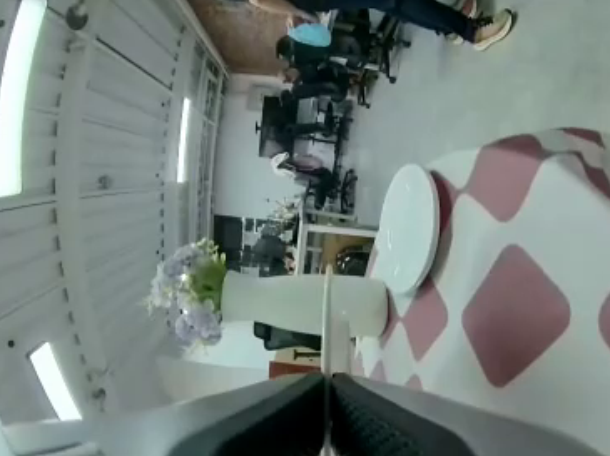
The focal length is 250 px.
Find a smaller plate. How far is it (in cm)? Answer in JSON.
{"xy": [406, 228], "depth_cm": 28.0}
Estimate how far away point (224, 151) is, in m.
4.506
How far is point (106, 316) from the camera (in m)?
2.276
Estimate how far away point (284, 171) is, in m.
3.367
